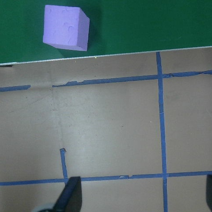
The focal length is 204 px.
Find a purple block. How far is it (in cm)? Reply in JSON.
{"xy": [66, 27], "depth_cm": 33.1}
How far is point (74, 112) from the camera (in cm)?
48.8
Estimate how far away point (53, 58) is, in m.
0.388
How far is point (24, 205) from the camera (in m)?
0.534
